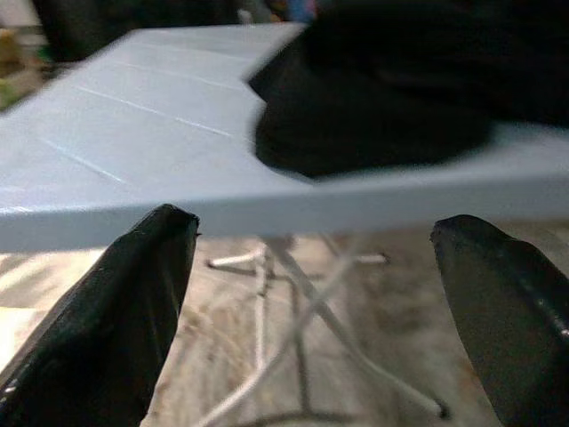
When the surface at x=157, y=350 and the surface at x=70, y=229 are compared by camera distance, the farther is the surface at x=70, y=229.
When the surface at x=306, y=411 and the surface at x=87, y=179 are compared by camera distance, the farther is the surface at x=306, y=411.
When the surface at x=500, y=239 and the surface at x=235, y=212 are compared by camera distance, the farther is the surface at x=235, y=212.
